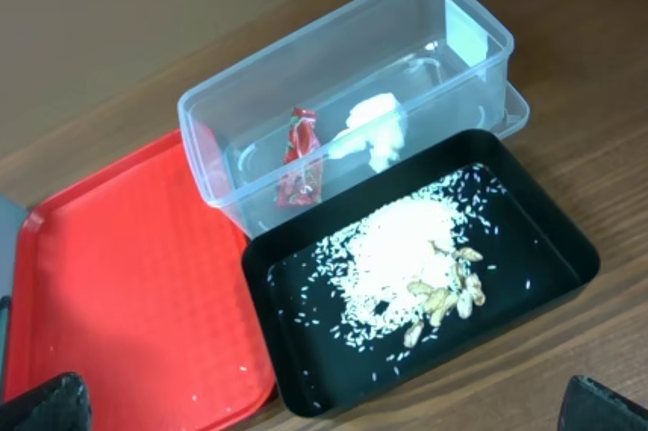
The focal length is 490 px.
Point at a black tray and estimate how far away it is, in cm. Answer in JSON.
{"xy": [535, 248], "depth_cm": 42.2}
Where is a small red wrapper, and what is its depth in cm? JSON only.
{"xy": [300, 183], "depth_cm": 45.4}
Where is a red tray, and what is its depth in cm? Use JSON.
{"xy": [132, 316], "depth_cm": 52.6}
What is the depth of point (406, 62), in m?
0.588
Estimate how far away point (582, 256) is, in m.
0.384
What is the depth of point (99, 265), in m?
0.585
